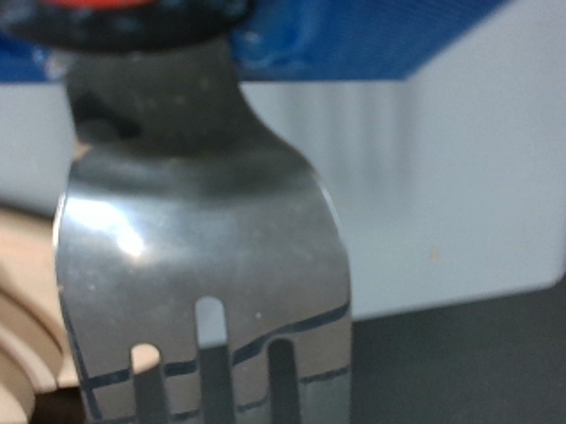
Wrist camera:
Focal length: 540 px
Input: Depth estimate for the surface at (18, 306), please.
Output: 21.6 cm
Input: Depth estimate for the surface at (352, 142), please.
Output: 19.2 cm
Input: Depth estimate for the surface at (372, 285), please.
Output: 25.4 cm
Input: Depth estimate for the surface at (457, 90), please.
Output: 17.9 cm
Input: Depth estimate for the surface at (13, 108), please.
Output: 17.5 cm
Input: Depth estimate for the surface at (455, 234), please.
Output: 23.1 cm
